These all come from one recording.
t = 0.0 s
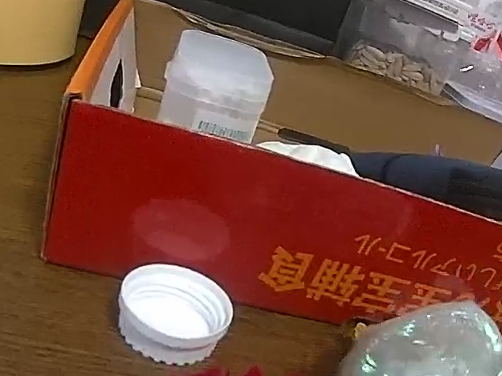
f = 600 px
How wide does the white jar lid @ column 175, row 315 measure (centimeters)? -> 3.9
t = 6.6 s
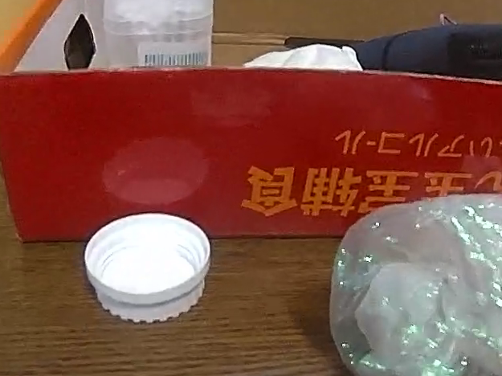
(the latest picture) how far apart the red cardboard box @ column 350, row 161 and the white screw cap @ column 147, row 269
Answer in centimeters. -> 7.8
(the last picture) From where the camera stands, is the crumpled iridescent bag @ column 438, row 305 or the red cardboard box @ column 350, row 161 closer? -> crumpled iridescent bag
